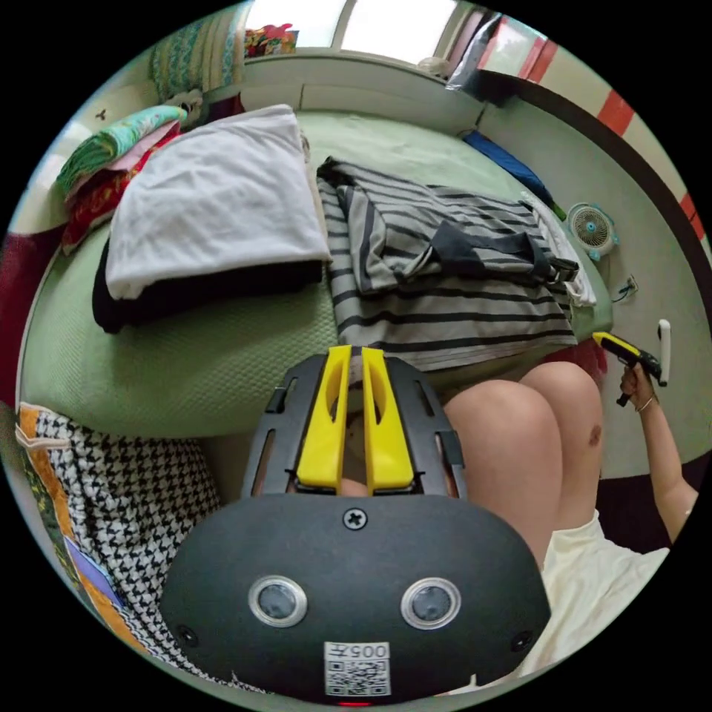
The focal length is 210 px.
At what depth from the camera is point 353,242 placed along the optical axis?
0.722 feet

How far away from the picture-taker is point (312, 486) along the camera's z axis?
0.06 metres

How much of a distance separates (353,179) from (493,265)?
0.24 metres

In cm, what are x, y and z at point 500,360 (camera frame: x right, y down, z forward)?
(20.0, 0.1, 25.7)

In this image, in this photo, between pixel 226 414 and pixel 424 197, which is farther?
pixel 424 197

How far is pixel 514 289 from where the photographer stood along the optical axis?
0.824 ft

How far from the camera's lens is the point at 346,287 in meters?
0.21

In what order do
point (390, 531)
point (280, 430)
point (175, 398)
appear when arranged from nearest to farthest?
point (390, 531)
point (280, 430)
point (175, 398)

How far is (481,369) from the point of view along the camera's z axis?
0.25 m

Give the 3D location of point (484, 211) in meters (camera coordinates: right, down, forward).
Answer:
(0.251, -0.300, 0.310)

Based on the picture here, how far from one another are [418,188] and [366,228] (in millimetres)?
190

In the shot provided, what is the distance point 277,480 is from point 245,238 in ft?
0.61

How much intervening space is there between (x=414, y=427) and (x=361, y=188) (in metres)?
0.31

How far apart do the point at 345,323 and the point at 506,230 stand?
1.186 feet

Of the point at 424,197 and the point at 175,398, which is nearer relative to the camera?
the point at 175,398

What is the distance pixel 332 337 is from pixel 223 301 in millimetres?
120

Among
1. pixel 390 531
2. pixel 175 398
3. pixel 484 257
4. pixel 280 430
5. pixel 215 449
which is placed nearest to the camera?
pixel 390 531

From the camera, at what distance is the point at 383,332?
0.21m

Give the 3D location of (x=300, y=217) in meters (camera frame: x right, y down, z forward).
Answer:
(-0.057, -0.136, 0.167)

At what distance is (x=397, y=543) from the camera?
0.135 feet

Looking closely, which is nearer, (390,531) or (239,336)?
(390,531)

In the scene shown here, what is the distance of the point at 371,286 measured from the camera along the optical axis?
19.5 centimetres

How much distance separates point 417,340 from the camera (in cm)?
21.6
